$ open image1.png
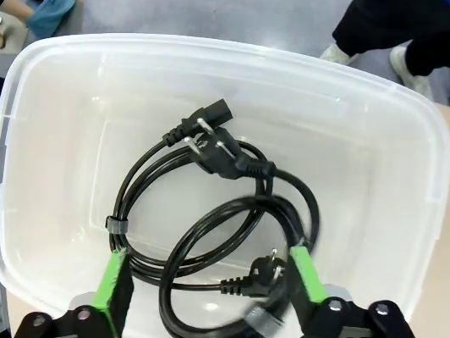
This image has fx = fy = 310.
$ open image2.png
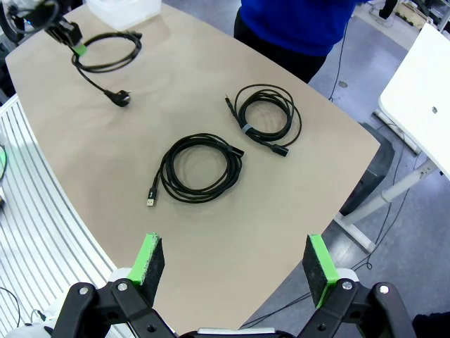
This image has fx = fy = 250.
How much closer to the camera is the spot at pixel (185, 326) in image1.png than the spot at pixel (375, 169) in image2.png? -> 85 cm
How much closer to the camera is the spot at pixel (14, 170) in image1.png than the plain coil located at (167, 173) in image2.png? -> 25 cm
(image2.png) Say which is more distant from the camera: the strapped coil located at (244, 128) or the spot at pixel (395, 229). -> the spot at pixel (395, 229)
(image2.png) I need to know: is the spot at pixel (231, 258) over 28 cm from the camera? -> yes
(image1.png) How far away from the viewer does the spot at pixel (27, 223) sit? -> 24 cm
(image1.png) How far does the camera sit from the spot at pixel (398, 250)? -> 19 cm
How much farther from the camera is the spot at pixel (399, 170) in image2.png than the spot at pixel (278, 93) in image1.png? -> 133 cm
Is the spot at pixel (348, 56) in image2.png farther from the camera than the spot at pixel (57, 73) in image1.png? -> yes
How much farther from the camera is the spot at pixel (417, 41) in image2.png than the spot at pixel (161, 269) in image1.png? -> 57 cm
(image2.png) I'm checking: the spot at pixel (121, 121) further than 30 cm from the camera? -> yes
